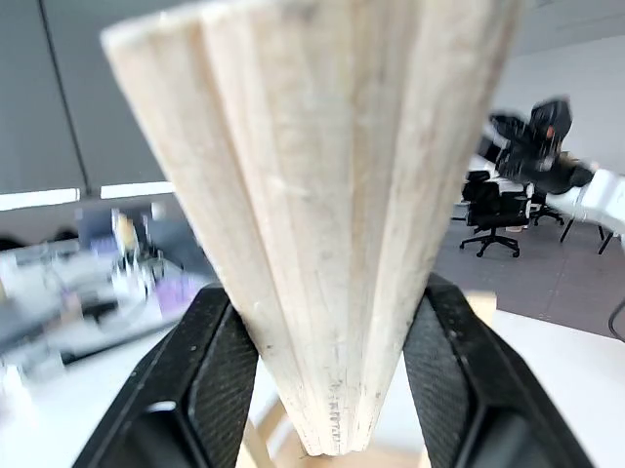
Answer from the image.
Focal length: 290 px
1. Looking at this photo, what's the depth of point (493, 333) in cm?
6.1
2. Would point (345, 402) be more than 20 centimetres from the camera in this shot?
no
3. How far is point (435, 435) from where the picture was taken in cm?
6.7
4. what depth is point (269, 321) at
I need it in cm.
7.0
5. Would you say point (526, 175) or point (21, 326) is farther from the camera?
point (21, 326)
6. How much distance lies between point (345, 402) and point (493, 333), point to point in cm?
5.8
